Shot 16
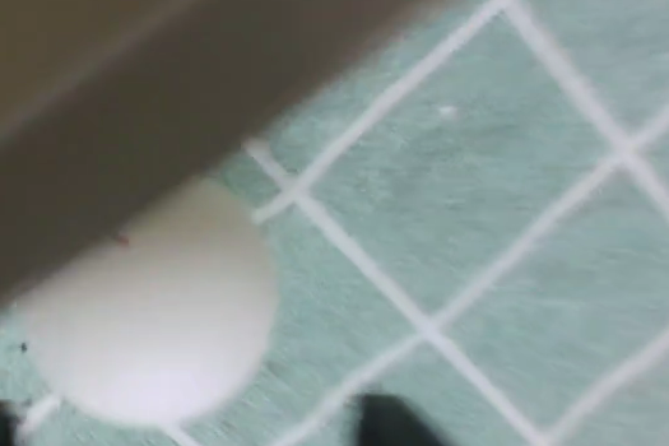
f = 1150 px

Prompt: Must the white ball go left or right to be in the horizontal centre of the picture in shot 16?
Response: right

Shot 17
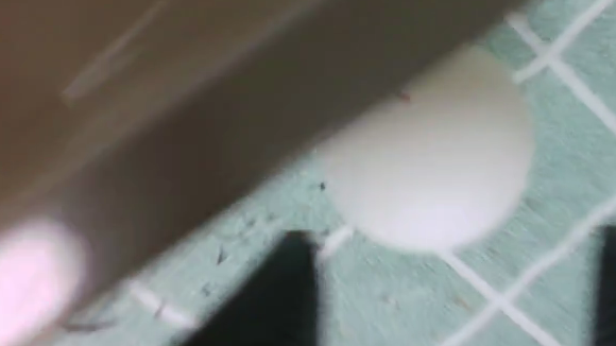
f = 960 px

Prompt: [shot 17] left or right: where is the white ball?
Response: right

